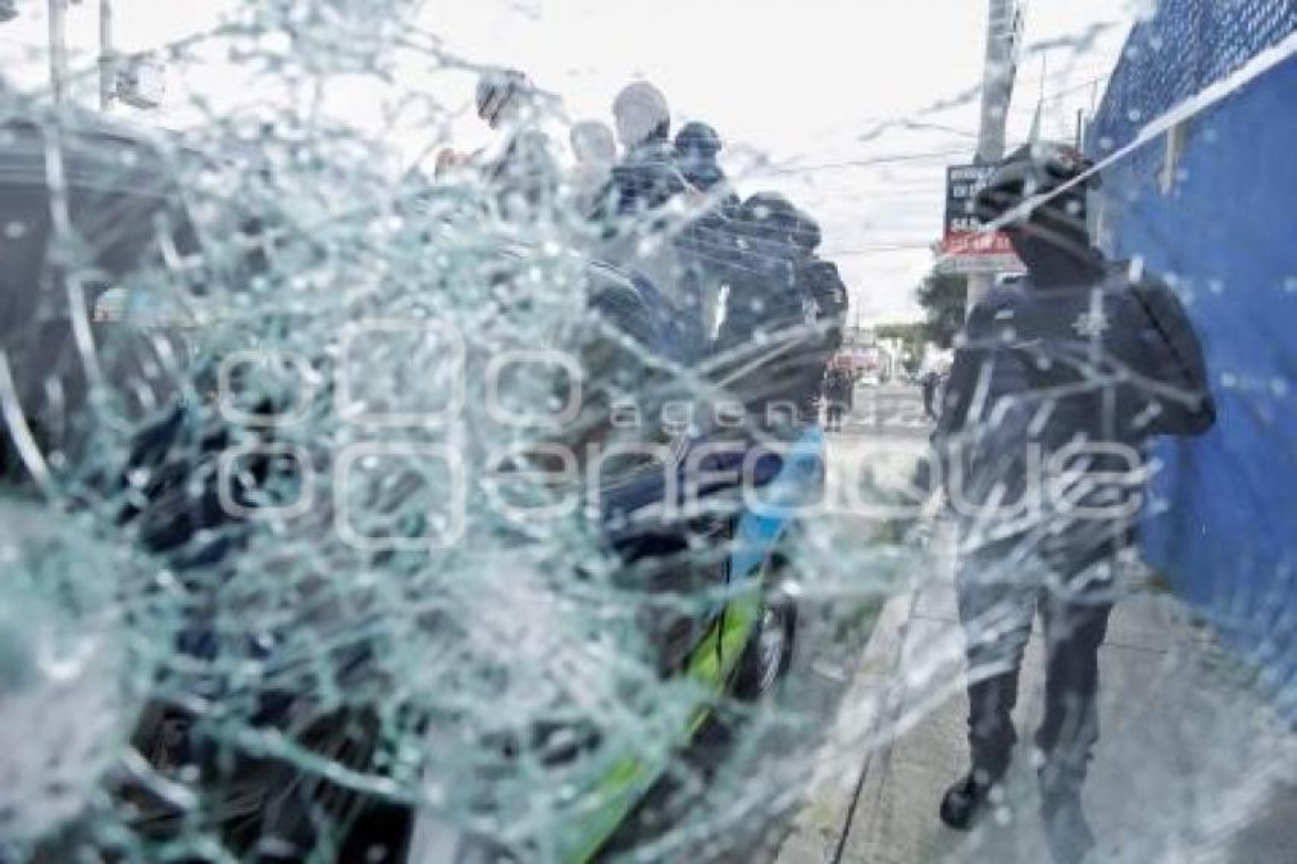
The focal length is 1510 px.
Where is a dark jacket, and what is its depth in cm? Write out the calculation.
Position in the image: (1068, 390)
Endpoints: (946, 475), (1184, 313)
Apparent span = √((1184 - 946)² + (475 - 313)²) = 288 px
Real span ≈ 72.1 cm
Distance from the camera = focal length · real span / apparent span = 1510 · 72.1 / 288 = 378.0 cm
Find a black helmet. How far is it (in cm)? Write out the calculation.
Position in the image: (1038, 182)
Endpoints: (977, 194), (1096, 177)
Apparent span = √((1096 - 977)² + (194 - 177)²) = 120 px
Real span ≈ 30.5 cm
Distance from the camera = focal length · real span / apparent span = 1510 · 30.5 / 120 = 383.8 cm
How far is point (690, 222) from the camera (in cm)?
322.8
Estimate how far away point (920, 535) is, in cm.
364.6
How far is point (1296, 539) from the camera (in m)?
4.94
